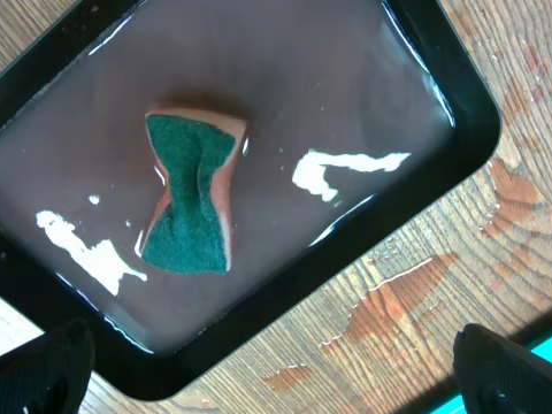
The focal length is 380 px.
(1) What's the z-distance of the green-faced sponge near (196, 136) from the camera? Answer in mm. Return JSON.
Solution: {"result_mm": 201}
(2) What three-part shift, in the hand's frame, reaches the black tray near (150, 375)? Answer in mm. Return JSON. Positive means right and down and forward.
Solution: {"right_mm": -81, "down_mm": 134, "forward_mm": 100}
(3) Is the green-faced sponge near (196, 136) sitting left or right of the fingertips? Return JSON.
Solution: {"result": "left"}
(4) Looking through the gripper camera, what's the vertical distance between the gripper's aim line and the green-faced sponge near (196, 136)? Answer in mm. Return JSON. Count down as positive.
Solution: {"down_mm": -19}
